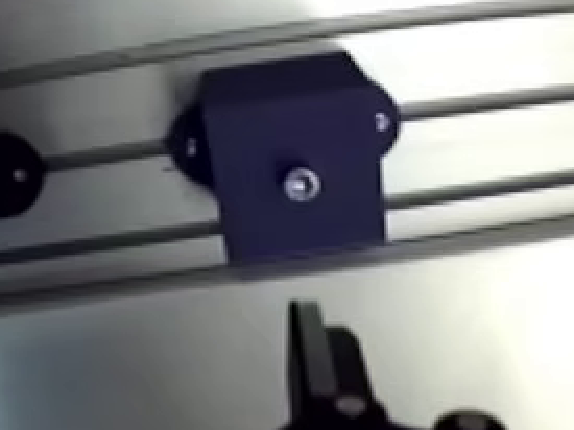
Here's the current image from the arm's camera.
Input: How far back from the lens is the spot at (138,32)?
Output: 15.3 in.
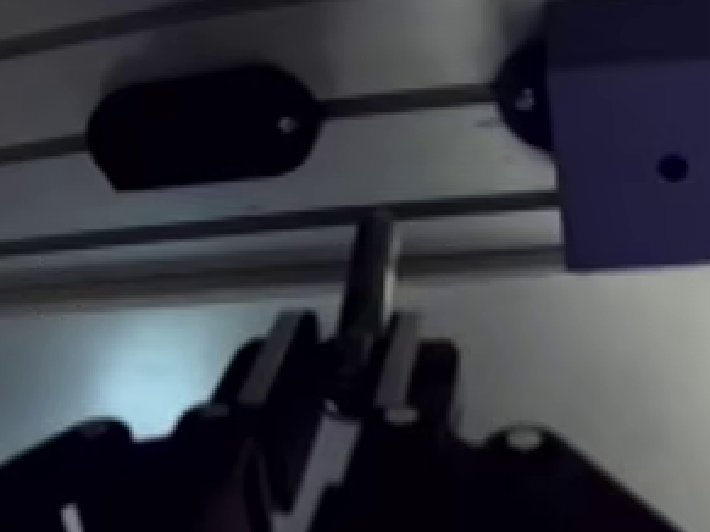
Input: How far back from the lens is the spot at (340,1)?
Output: 13.6 in.
